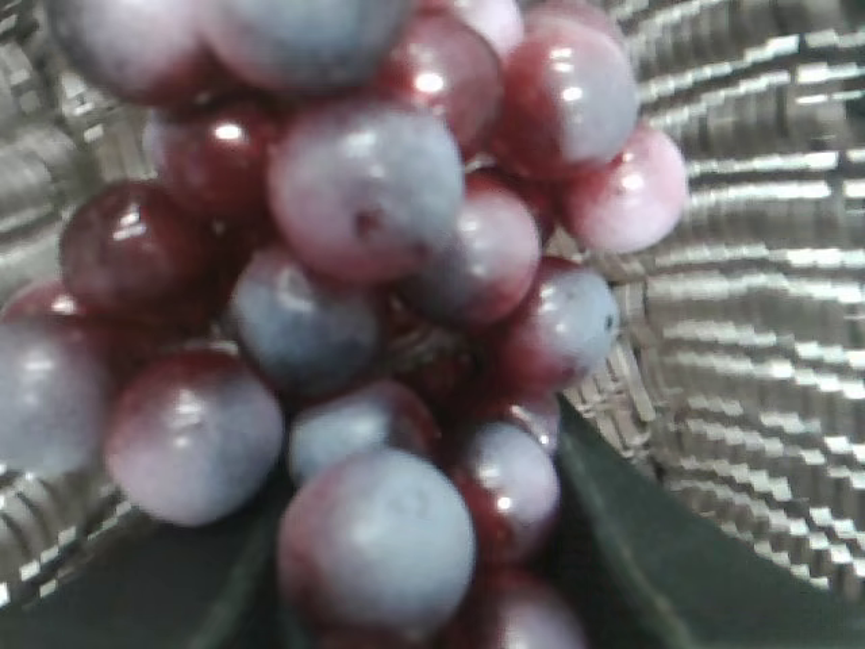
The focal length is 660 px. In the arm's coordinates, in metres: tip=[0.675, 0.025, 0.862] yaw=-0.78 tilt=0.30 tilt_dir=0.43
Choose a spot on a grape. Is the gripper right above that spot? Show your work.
Grape: at (353, 298)
Spot straight below the gripper: (429, 439)
Offset right in the image ≈ -0.014 m
Offset up in the image ≈ 0.031 m
Image right, in the arm's axes = (cos(yaw), sin(yaw)) = (cos(-0.78), sin(-0.78)) = (0.711, -0.703)
Image up, in the arm's axes = (-sin(yaw), cos(yaw)) = (0.703, 0.711)
Move = offset right × image right + offset up × image up = -0.014 × (0.711, -0.703) + 0.031 × (0.703, 0.711) = (0.012, 0.032) m
New position = tip + move = (0.675, 0.025) + (0.012, 0.032) = (0.687, 0.057) m
Distance to move = √(0.012² + 0.032²) = 0.034 m
Lined up (within 0.02 m)? 0.034 ≥ 0.02, so no
